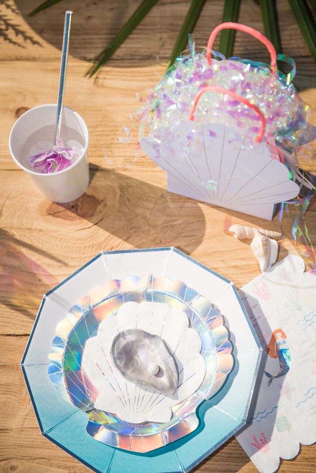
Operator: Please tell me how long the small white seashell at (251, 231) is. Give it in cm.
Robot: 6cm
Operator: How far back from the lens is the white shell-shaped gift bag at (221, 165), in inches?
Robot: 28in
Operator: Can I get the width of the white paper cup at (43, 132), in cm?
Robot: 8cm
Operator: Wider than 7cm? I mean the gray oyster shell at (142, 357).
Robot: nope
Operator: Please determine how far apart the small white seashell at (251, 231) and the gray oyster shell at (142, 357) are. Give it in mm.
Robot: 191mm
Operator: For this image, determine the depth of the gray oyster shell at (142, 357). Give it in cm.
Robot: 72cm
